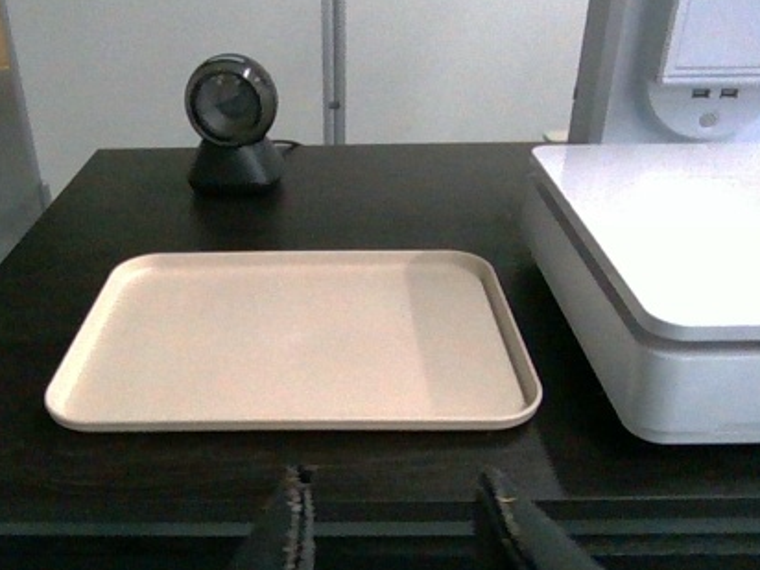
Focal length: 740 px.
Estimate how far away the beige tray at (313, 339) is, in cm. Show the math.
Real span ≈ 30.1 cm
Endpoints: (74, 341), (520, 339)
Span in pixels = √((520 − 74)² + (341 − 339)²) = 446 px
Depth = focal length × real span / span in pixels = 740 × 30.1 / 446 = 49.9 cm
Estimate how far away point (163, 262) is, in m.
0.617
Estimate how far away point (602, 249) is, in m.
0.438
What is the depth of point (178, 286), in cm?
59.2
